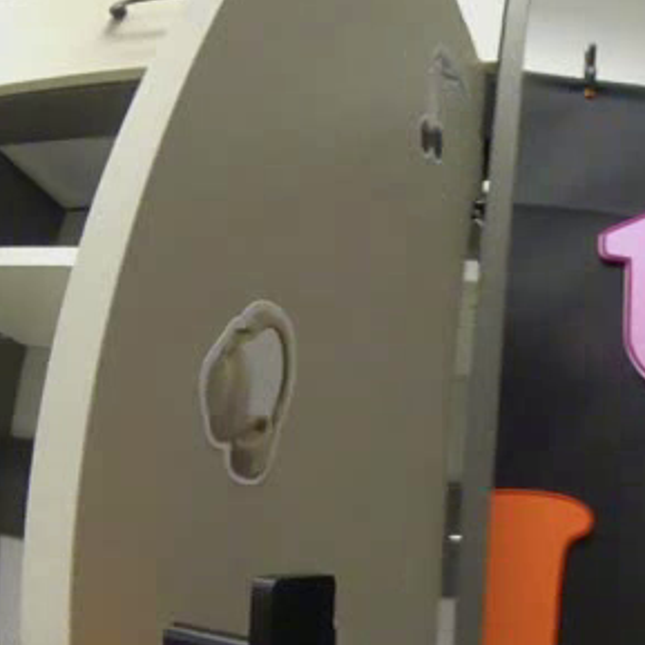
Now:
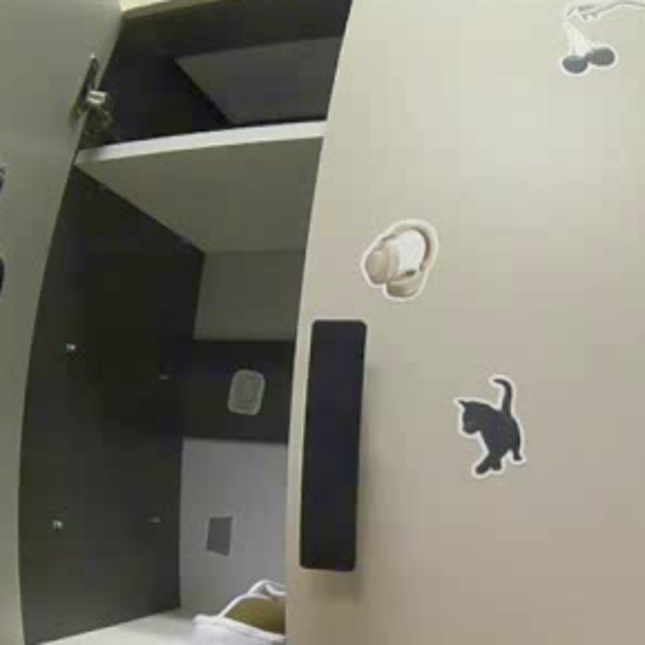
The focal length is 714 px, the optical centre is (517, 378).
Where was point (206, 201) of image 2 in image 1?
[9, 306]
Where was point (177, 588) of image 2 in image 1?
out of view
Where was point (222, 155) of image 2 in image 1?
out of view
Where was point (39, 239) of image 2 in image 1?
out of view
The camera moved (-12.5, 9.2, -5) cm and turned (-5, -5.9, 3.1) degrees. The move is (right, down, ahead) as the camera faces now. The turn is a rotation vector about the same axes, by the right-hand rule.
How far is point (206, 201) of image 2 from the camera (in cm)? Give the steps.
In image 1: (9, 306)
Lens distortion: too large to triangulate
Estimated depth: about 61.6 cm
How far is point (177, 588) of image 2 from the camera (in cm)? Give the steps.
In image 1: out of view, so can't triangulate
Estimated depth: about 69.1 cm
